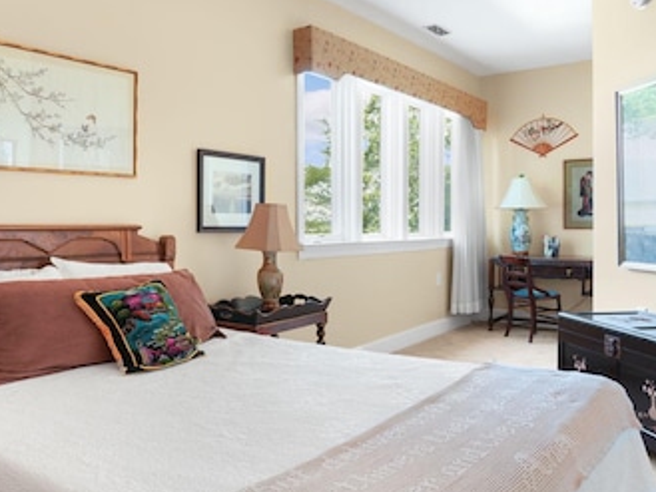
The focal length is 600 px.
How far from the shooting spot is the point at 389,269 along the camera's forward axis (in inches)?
201

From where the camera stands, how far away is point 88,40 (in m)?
2.64

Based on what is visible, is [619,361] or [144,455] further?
[619,361]

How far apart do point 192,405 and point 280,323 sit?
5.11ft

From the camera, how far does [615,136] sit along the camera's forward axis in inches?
159

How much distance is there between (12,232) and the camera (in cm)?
233

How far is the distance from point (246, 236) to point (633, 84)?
2.50 meters

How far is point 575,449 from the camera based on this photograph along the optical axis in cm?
152

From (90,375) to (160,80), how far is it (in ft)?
5.62

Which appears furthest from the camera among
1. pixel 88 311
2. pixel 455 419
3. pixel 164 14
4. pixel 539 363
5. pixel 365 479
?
pixel 539 363

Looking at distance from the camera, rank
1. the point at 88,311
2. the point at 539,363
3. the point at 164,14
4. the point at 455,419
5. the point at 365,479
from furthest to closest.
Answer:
the point at 539,363 → the point at 164,14 → the point at 88,311 → the point at 455,419 → the point at 365,479

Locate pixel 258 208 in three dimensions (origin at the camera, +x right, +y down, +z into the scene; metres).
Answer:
(-0.39, -0.21, 3.24)

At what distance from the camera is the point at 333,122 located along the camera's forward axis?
4.49 metres

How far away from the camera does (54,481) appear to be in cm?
115

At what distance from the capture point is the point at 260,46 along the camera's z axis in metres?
3.68

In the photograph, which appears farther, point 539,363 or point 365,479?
point 539,363

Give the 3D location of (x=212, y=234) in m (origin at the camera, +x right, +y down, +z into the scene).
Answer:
(-0.68, -0.07, 3.39)

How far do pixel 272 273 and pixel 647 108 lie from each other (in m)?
2.39

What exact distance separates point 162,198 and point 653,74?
2877 mm

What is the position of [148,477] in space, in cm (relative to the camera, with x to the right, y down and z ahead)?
(-36, 46, 116)

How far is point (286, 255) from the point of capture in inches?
155

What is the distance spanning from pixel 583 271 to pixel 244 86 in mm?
3814

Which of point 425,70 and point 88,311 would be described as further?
point 425,70
